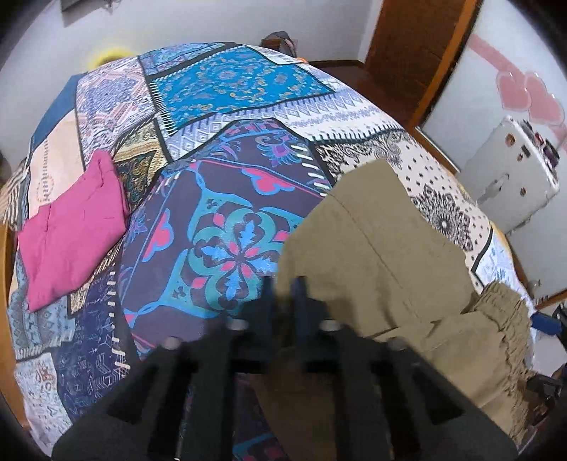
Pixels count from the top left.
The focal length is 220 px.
Judge whether pixel (399, 312) lies more than 8 centimeters away from the camera. (yes/no)
=> yes
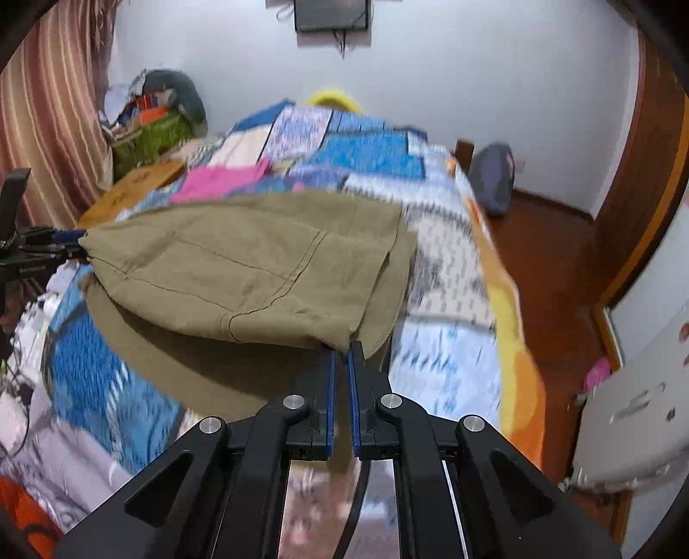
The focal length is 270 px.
Judge whether pixel (272, 274) lies more than 30 centimeters away from the camera. (yes/no)
=> no
